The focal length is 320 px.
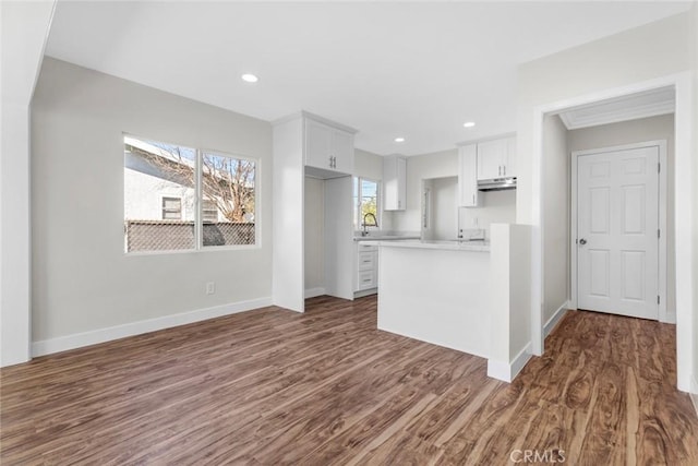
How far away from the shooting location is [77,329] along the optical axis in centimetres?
297

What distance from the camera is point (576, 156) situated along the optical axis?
4.36 m

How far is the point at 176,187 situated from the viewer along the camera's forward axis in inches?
147

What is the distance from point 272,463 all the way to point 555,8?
3164 millimetres

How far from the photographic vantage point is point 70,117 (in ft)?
9.64

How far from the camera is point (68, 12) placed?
2.24m

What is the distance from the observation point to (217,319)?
3910 mm

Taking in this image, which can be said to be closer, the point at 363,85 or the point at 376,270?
the point at 363,85

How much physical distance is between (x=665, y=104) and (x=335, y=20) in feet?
12.3

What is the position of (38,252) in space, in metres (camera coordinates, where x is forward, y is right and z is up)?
(2.77, -2.65, -0.17)

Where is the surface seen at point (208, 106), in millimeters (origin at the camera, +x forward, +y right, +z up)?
(3906, -1689, 1524)

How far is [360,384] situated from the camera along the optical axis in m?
2.30

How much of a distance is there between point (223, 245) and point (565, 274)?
4.54 metres

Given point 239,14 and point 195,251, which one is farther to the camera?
point 195,251

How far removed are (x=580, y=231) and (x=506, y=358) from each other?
9.61 feet

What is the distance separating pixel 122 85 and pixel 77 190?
1.13 metres

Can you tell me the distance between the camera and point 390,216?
6.79m

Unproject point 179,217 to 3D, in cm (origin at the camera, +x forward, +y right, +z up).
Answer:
(375, -196, 18)

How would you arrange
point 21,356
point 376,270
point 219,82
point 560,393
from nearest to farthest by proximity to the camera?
1. point 560,393
2. point 21,356
3. point 219,82
4. point 376,270

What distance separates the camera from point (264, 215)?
448 centimetres

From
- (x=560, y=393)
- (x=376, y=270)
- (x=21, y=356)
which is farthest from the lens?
(x=376, y=270)

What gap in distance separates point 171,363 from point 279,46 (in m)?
2.72

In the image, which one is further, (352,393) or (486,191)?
(486,191)
